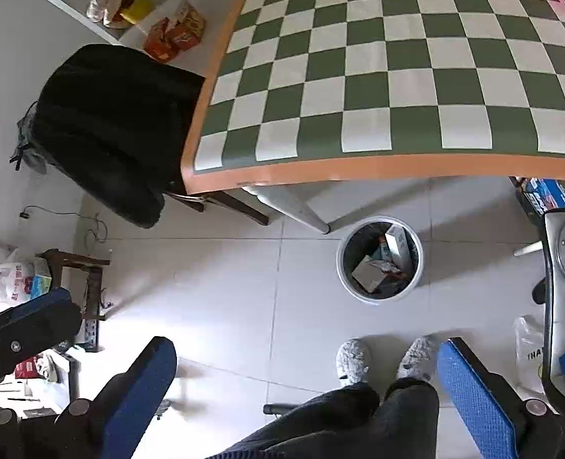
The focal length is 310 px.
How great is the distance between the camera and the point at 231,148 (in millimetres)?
565

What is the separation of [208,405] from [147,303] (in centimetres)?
66.0

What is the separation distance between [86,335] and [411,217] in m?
2.13

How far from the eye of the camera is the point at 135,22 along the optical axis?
115.82 inches

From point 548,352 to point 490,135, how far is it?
512mm

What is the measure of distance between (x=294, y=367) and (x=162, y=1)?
13.215 feet

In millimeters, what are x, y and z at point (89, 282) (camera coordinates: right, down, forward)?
(-1357, 342, 1880)

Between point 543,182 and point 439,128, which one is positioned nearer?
point 439,128

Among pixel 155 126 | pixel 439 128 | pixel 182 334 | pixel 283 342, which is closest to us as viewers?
pixel 439 128

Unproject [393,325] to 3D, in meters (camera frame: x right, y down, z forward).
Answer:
(0.396, 0.343, 1.043)

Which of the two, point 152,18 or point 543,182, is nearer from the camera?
point 543,182

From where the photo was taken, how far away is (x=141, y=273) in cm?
168.2

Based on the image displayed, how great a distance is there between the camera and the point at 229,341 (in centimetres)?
132.0

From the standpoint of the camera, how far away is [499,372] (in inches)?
32.38

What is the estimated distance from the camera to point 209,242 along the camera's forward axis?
4.915 feet

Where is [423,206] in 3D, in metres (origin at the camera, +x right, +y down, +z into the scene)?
(0.527, -0.091, 1.099)

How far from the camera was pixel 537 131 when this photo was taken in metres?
0.33

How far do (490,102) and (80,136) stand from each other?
3.712 feet

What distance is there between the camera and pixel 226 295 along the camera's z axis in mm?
1386

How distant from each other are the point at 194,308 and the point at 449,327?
112.8cm

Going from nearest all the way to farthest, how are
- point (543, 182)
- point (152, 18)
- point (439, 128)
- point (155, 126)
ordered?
1. point (439, 128)
2. point (543, 182)
3. point (155, 126)
4. point (152, 18)

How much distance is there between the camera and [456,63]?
1.362 ft

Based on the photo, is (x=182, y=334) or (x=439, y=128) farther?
(x=182, y=334)
